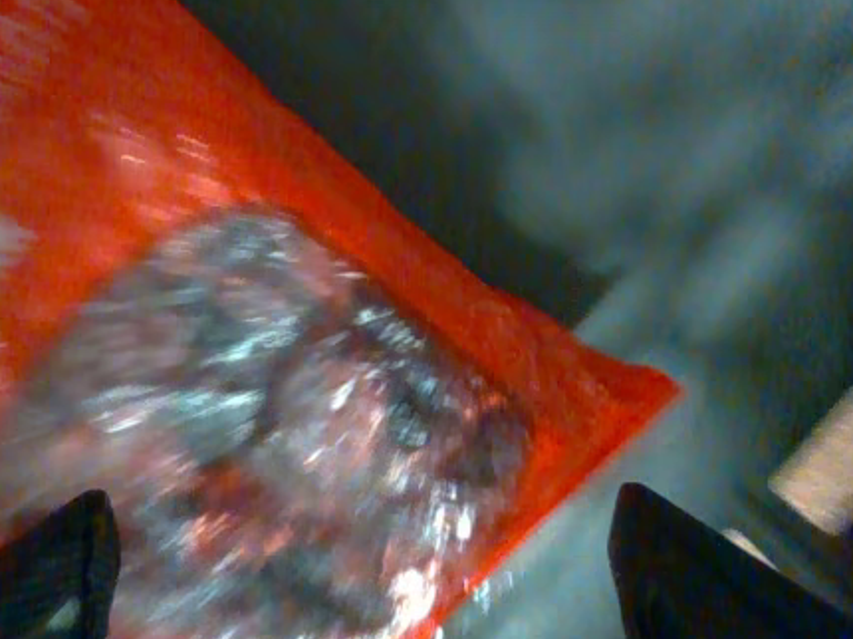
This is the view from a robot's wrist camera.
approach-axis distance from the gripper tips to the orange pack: 44 millimetres
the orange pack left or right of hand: Left
